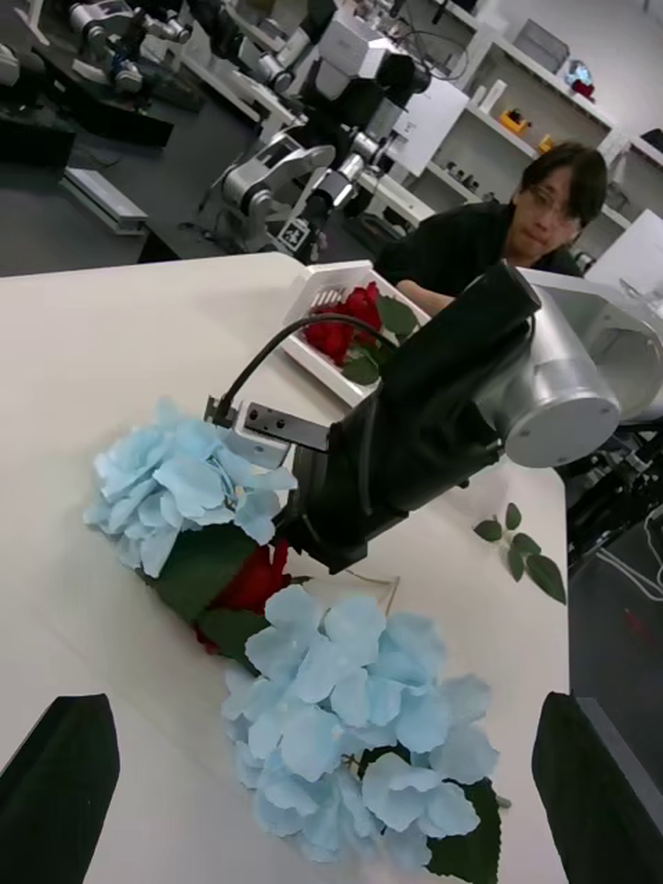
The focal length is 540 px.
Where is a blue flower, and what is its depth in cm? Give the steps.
Pixel: (145, 489)
Edge pixels: (148, 573), (216, 427)
Apparent size = √((216 − 148)² + (573 − 427)²) = 161 px
Actual size ≈ 10.7 cm
Depth = focal length × actual size ÷ apparent size = 540 × 10.7 ÷ 161 = 35.9 cm
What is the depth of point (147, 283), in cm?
69.1
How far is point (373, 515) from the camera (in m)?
0.366
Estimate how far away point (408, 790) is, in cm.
28.7
